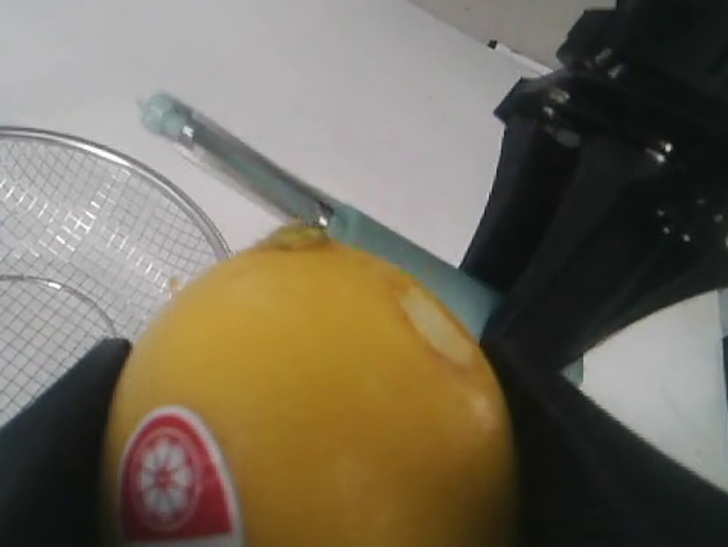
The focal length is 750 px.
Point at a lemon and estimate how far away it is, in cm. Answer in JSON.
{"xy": [331, 407], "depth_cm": 8.5}
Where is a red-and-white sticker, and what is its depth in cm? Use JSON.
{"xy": [178, 508], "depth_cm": 8.2}
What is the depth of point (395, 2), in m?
0.68
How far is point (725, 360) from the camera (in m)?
0.52
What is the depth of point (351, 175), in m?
0.51
